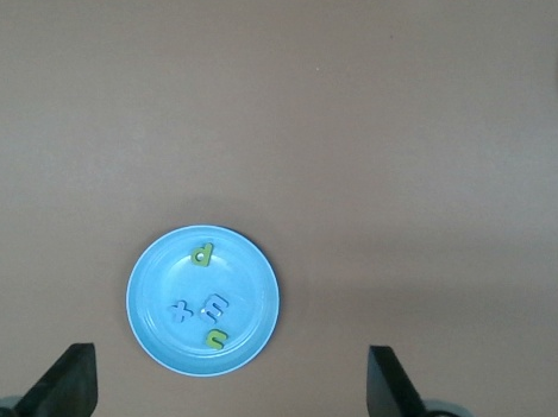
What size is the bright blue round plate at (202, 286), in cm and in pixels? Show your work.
Physical size ≈ 20.0 cm
Edges: (126, 301), (279, 301)
Size in the image = 279 - 126 = 153 px
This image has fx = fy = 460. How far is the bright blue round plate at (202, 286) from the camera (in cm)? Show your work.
Distance from the camera = focal length × physical size / size in the image = 460 × 20.0 / 153 = 60.1 cm
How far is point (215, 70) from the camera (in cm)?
62.9
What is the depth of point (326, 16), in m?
0.631
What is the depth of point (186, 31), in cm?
62.9
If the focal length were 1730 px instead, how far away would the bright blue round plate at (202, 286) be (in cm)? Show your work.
Distance from the camera = focal length × physical size / size in the image = 1730 × 20.0 / 153 = 226.1 cm
